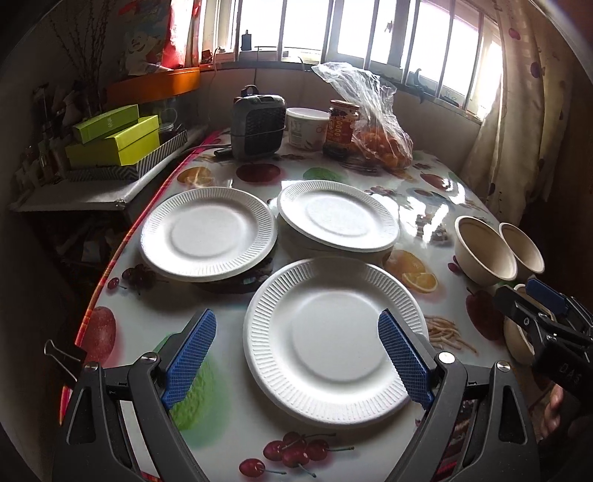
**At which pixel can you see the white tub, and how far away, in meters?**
(306, 128), 0.463 m

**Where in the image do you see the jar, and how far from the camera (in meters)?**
(343, 128), 0.429 m

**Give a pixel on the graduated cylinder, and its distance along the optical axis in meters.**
Can't see any graduated cylinder

